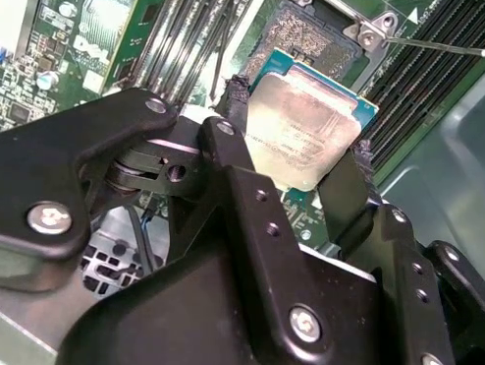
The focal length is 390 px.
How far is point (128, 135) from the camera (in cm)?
9.0
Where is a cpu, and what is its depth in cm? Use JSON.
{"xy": [304, 137], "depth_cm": 14.6}
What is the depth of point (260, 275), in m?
0.066
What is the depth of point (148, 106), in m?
0.103
